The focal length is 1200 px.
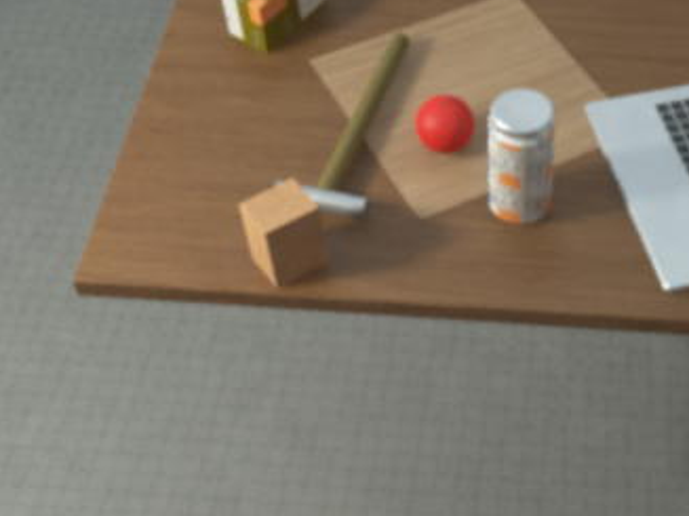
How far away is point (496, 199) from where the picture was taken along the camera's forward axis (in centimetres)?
140.2

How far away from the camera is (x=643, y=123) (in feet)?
4.90

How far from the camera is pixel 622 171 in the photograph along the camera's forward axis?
1442mm

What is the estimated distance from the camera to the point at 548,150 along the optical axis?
1337 mm

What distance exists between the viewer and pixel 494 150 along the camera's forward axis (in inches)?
53.05

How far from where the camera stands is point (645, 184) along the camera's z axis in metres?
1.43

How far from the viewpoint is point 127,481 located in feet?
7.53

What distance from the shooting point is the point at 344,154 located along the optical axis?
1.48 m
